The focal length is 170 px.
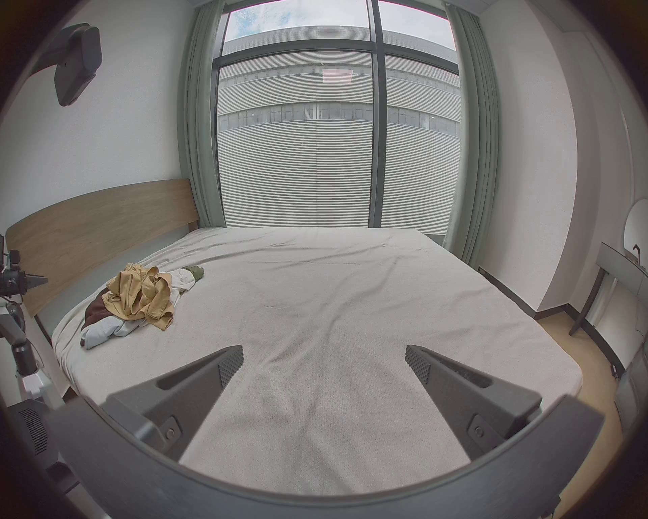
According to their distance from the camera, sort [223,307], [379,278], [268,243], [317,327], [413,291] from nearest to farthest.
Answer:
[317,327] → [223,307] → [413,291] → [379,278] → [268,243]

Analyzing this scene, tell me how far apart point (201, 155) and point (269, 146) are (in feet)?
1.882

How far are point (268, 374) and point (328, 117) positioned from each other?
1.652 metres

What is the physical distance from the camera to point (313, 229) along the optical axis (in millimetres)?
1329

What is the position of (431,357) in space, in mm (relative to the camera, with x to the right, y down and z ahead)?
(54, 48, 73)

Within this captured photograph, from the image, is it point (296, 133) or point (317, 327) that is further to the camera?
point (296, 133)

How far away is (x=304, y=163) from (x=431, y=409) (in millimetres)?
1576

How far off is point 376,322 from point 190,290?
668 mm

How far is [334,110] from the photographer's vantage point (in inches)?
45.56

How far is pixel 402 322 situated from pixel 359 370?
0.193m

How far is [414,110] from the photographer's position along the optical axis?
1.021 m

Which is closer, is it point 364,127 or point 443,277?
point 443,277

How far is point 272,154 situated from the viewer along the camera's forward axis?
51.10 inches

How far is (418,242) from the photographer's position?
107.4cm

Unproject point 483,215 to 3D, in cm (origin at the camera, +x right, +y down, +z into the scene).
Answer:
(138.7, -39.2, 116.4)

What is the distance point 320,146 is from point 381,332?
1418 mm

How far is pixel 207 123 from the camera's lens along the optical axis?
1022 mm

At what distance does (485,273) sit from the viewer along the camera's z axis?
1299 millimetres

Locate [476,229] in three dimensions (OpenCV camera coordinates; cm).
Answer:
(133.4, -26.8, 121.8)

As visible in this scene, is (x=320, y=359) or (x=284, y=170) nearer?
(x=320, y=359)

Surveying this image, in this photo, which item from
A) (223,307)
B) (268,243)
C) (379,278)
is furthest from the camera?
(268,243)

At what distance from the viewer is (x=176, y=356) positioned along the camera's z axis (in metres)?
0.317

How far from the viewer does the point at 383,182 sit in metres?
1.263
